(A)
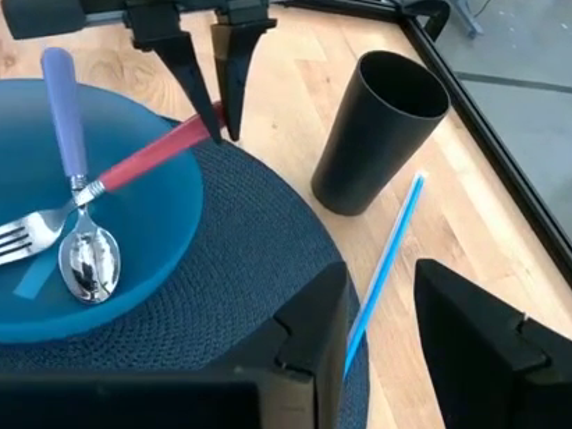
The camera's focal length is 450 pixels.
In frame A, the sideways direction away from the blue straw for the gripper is left.
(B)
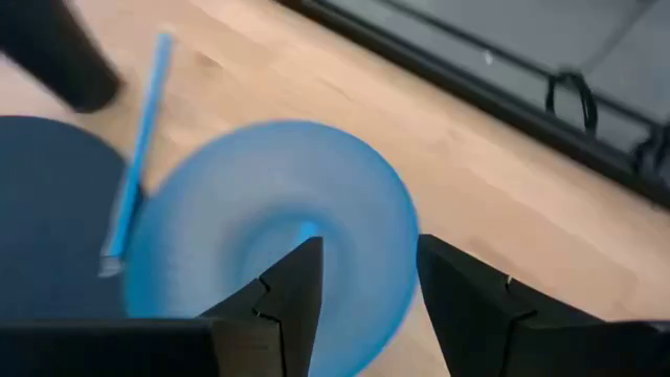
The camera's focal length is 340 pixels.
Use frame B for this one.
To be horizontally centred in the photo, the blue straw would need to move right.
